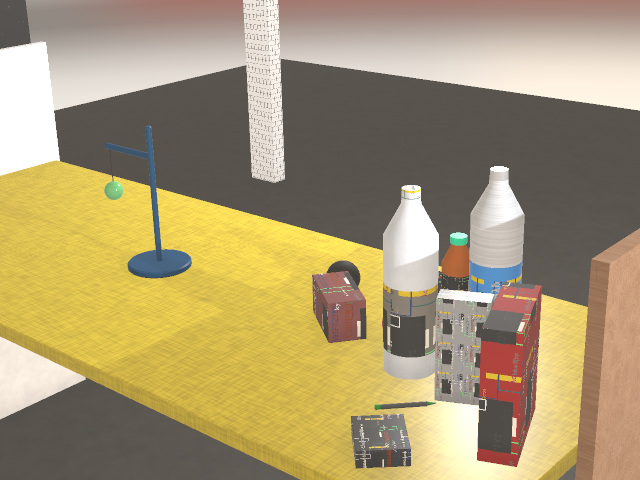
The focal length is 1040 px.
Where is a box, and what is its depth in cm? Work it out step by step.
Location: (380, 441)
Opposite edges: (352, 442), (408, 439)
Span in the image = sqrt((408 - 352)^2 + (442 - 439)^2) = 56 px
Actual span: about 7.8 cm
Distance = focal length * actual span / span in the image = 1040 * 7.8 / 56 = 144.9 cm
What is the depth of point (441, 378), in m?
1.59
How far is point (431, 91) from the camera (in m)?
6.74
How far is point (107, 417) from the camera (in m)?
2.96
